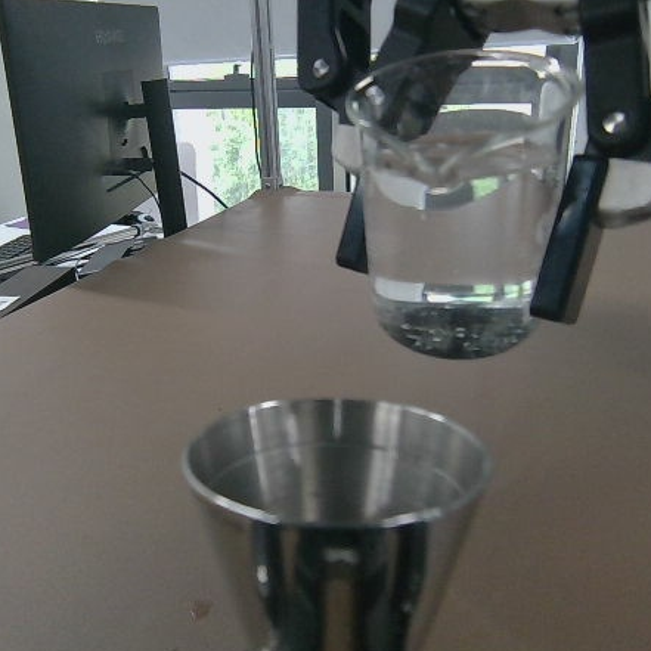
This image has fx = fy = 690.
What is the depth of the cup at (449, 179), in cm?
16.5
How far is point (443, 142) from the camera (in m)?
0.155
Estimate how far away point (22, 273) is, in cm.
107.7
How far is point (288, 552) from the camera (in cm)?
16.7
